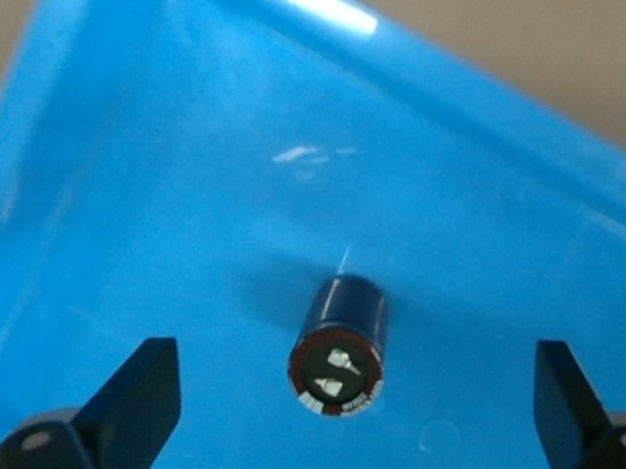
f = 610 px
Prompt: 2 in of clearance, enough for the capacitor?
A. No
B. Yes
Response: B.

